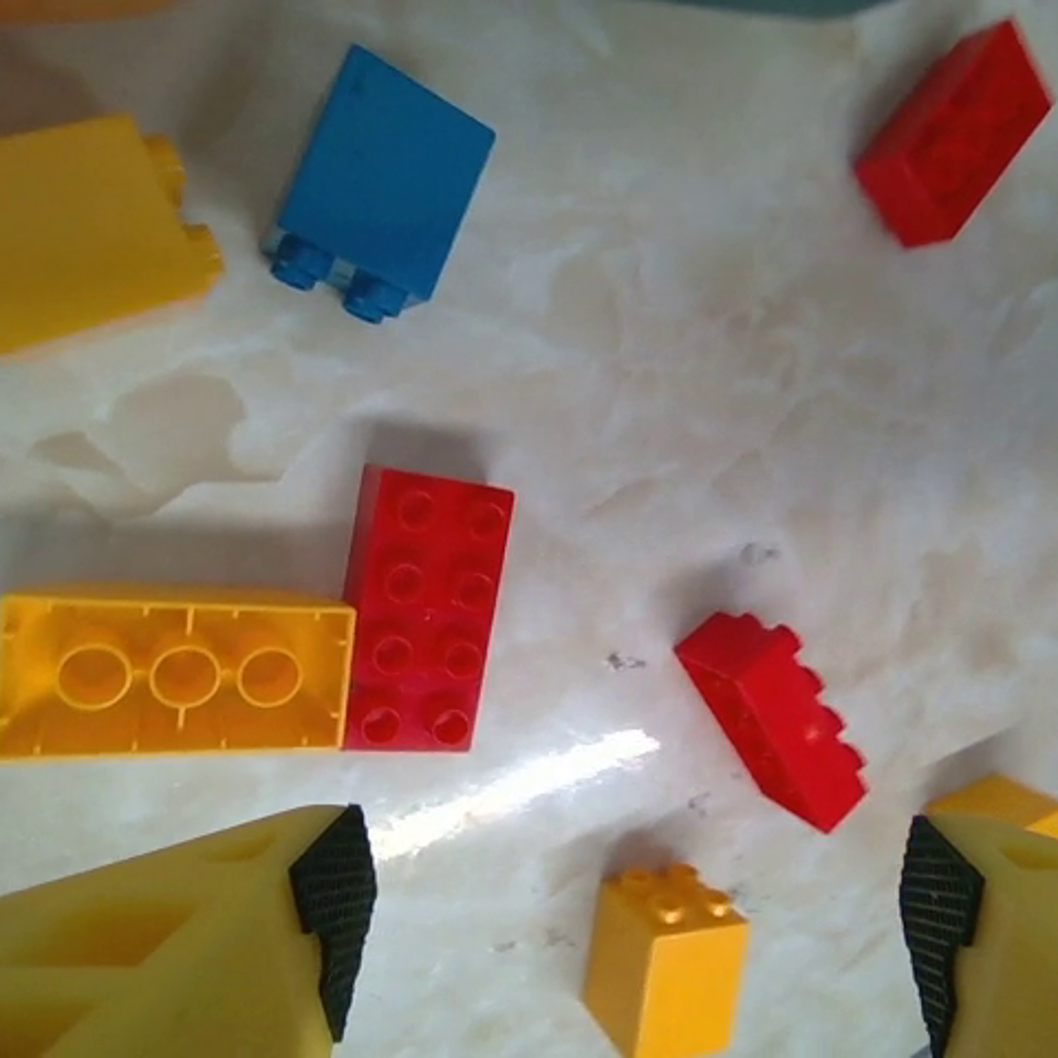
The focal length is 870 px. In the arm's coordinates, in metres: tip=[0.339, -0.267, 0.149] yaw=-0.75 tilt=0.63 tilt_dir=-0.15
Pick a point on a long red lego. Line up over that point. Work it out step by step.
Long red lego: at (433, 534)
Going straight down, the gripper lands at: (371, 642)
Offset right in the image ~ 0.016 m
Offset up in the image ~ 0.023 m
Image right, in the arm's axes = (cos(yaw), sin(yaw)) = (cos(-0.75), sin(-0.75)) = (0.732, -0.682)
Image up, in the arm's axes = (-sin(yaw), cos(yaw)) = (0.682, 0.732)
Move = offset right * image right + offset up * image up = 0.016 * (0.732, -0.682) + 0.023 * (0.682, 0.732) = (0.027, 0.006) m
Target = tip + move = (0.339, -0.267) + (0.027, 0.006) = (0.366, -0.261) m
Length of the move = sqrt(0.027**2 + 0.006**2) = 0.028 m
Already lined up (within 0.02 m)? 0.028 >= 0.02, so no
